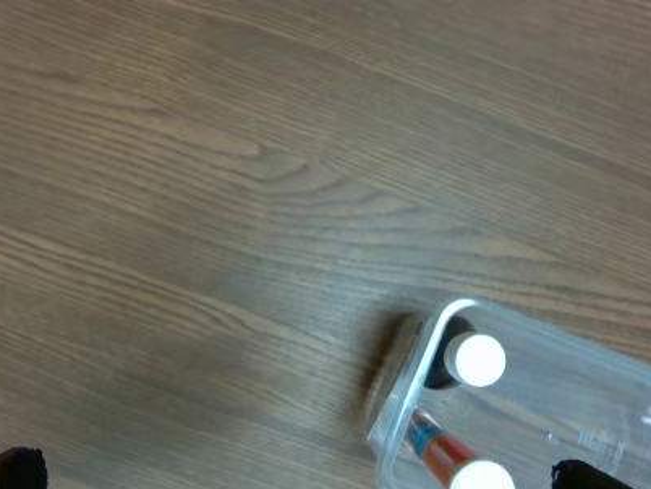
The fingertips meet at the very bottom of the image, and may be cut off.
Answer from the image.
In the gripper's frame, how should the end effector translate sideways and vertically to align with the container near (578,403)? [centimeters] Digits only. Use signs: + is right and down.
22.9, 19.4
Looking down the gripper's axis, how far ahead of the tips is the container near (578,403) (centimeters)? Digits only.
27.0
